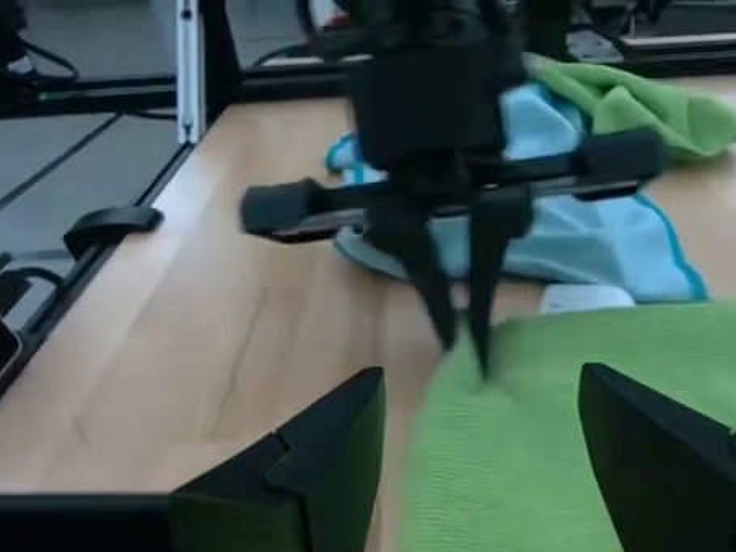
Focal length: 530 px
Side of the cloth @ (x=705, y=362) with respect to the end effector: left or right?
To line up with the cloth @ (x=705, y=362), the gripper must shift right.
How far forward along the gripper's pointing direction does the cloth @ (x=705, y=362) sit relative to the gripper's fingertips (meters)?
To be level with the cloth @ (x=705, y=362), the gripper must still advance 0.123m.
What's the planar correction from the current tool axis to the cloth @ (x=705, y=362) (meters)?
The sideways and vertical offset from the gripper's axis to the cloth @ (x=705, y=362) is 0.118m right and 0.060m down.
